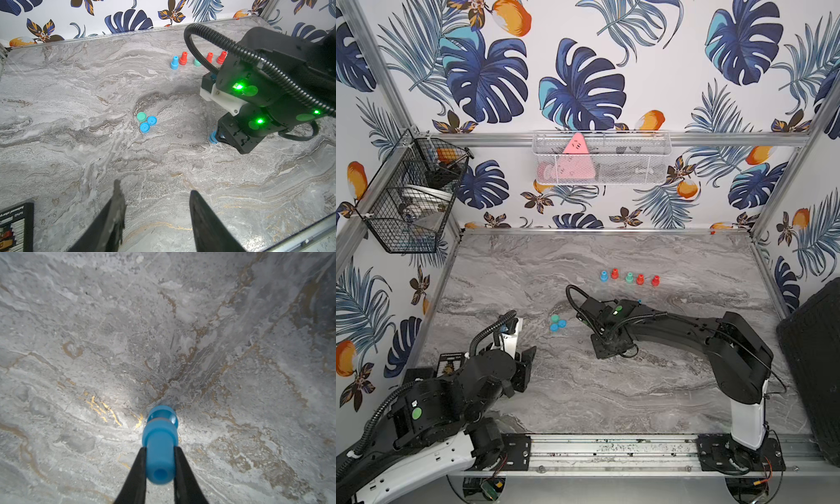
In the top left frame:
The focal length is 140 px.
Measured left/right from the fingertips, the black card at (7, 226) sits 0.261 metres to the left.
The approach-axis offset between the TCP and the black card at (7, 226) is 0.079 metres.
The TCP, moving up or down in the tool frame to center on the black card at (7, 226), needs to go 0.184 metres down.
